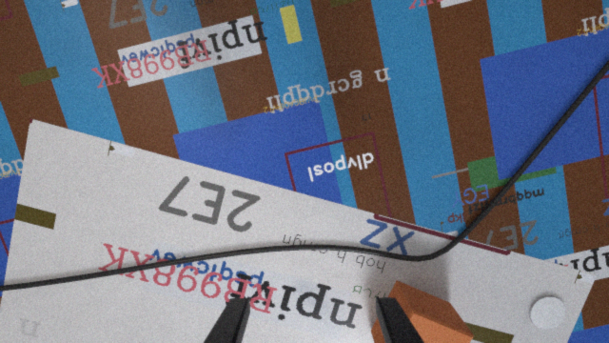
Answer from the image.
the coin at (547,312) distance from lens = 23.4 cm.
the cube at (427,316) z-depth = 19.9 cm.
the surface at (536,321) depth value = 23.5 cm.
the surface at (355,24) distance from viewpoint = 20.7 cm.
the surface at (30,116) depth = 21.6 cm.
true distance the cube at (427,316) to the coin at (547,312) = 9.0 cm.
